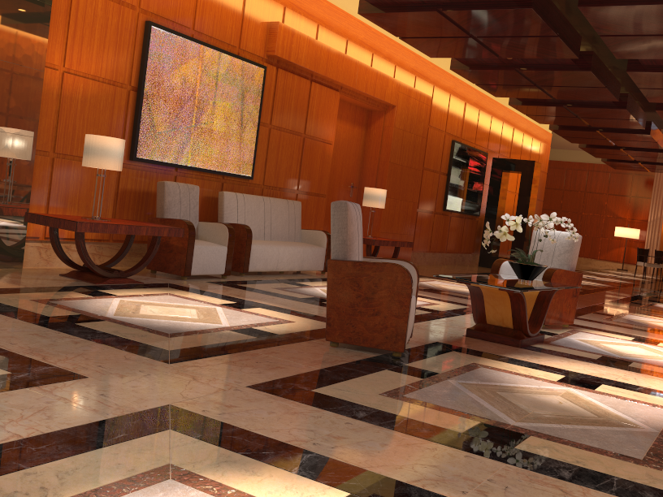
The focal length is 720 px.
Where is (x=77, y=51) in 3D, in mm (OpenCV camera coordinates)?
(-2398, -1864, 6880)

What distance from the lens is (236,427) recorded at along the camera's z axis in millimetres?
2868

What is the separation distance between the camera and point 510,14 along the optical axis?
7849 mm

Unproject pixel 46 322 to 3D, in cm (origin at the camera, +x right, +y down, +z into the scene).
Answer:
(-172, 45, 442)

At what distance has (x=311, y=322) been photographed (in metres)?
5.61

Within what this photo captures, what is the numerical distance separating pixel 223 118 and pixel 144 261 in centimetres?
257

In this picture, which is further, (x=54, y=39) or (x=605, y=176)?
(x=605, y=176)

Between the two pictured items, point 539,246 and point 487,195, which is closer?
point 539,246

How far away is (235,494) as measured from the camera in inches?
87.8

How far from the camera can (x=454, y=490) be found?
8.07 ft

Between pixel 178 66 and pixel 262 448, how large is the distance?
19.9 ft

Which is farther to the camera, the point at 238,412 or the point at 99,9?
the point at 99,9

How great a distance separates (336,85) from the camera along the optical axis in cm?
1068

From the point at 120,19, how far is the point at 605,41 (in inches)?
216

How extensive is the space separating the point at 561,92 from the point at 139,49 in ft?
23.7

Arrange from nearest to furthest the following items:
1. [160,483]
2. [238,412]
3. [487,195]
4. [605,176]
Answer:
[160,483] → [238,412] → [487,195] → [605,176]

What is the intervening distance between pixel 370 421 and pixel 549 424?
940mm

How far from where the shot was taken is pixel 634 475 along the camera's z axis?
2843 millimetres

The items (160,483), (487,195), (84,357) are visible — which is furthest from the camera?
(487,195)

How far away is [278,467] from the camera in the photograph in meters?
2.49

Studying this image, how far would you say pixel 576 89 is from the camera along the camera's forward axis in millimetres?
11362

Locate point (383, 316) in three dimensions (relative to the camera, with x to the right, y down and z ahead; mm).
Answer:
(337, 435, 4612)

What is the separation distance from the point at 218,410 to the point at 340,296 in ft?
5.67
